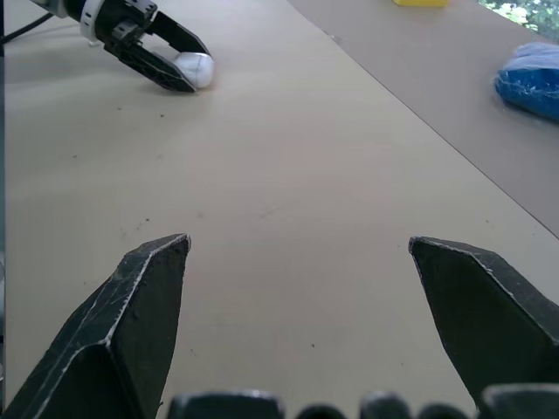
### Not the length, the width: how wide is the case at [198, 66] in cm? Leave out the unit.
4.3

